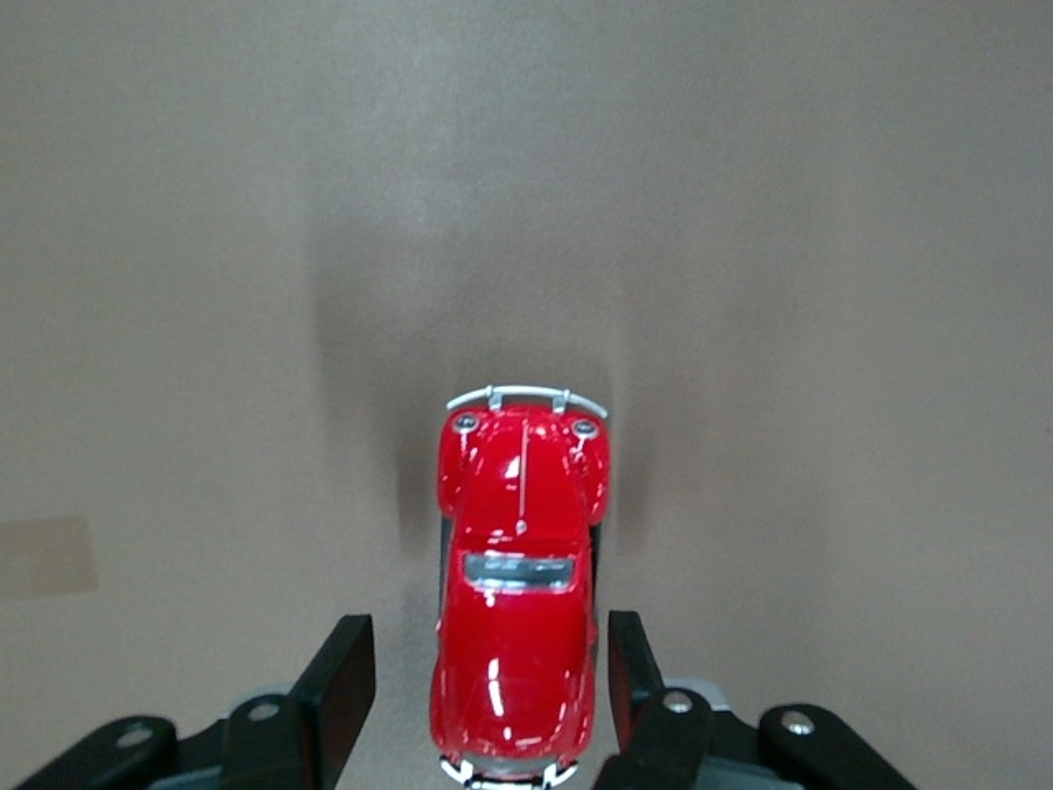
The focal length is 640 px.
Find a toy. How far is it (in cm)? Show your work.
Pixel: (524, 464)
Edge pixels: (441, 585), (592, 590)
Size in the image = sqrt((592 - 441)^2 + (590 - 585)^2) = 151 px
Physical size: about 3.7 cm
Depth = focal length * physical size / size in the image = 640 * 3.7 / 151 = 15.7 cm
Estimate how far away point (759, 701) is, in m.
0.189
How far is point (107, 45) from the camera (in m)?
0.166
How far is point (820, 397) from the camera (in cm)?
18.0
